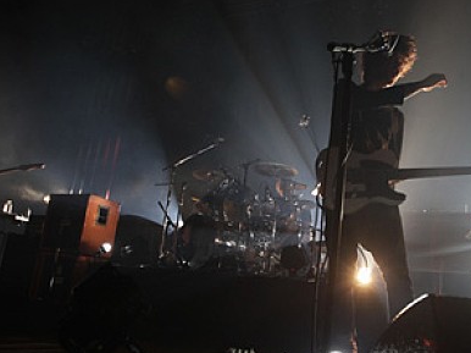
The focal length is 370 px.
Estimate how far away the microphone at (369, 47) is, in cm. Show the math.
Edge pixels: (326, 48), (396, 40)
Physical size across the view ≈ 42.0 cm
Apparent size = √((396 - 326)² + (48 - 40)²) = 70 px
Depth = focal length × physical size / apparent size = 370 × 42.0 / 70 = 222.0 cm
